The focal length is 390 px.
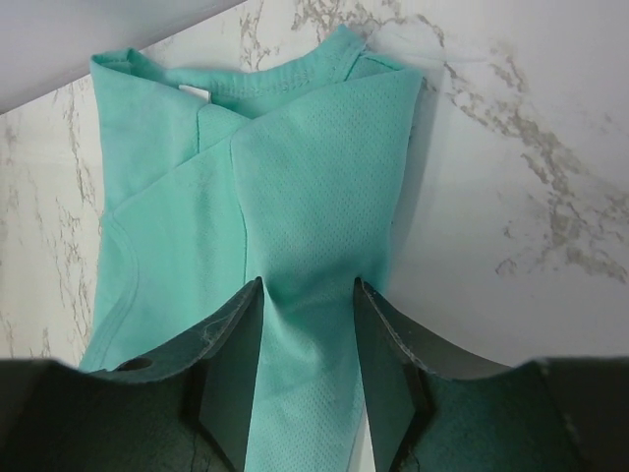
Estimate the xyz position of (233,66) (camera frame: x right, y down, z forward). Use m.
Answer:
(-0.042, -0.089, 0.200)

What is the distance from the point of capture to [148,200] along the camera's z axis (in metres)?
0.245

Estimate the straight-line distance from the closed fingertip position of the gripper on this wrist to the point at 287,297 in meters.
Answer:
0.015

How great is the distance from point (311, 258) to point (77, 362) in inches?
10.74

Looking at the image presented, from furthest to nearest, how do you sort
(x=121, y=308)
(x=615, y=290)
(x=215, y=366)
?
(x=121, y=308) > (x=615, y=290) > (x=215, y=366)

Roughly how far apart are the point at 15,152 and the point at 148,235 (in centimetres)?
28.3

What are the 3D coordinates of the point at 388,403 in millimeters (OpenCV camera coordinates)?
(17, 37, 85)

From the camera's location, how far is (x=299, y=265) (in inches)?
6.14

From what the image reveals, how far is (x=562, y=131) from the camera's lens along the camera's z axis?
11.4cm

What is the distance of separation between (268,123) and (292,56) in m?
0.037

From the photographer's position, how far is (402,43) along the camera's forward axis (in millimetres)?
144

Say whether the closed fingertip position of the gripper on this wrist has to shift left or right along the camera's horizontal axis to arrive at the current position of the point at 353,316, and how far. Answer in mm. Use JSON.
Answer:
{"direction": "right", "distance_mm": 19}

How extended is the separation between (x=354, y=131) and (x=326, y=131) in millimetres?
12

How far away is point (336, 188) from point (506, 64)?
0.070m

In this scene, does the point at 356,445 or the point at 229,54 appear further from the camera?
the point at 229,54

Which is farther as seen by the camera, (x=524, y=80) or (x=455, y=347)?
(x=524, y=80)

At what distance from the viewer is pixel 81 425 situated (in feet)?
0.129

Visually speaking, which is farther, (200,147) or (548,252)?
(200,147)

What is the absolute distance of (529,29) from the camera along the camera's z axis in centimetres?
11.9

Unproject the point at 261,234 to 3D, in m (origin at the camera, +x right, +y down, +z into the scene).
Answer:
(-0.021, -0.001, 0.162)

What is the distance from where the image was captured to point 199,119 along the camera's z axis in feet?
0.685

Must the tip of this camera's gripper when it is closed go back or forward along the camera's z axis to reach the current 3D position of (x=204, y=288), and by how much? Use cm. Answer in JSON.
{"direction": "forward", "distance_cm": 6.4}

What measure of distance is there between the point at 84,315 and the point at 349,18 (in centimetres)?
29.5

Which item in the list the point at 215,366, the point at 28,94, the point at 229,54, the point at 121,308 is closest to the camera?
the point at 215,366

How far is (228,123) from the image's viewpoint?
196mm

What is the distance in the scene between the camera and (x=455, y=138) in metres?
0.133

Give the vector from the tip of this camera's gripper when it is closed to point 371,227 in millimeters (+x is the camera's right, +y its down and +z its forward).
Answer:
(25, -24, -2)
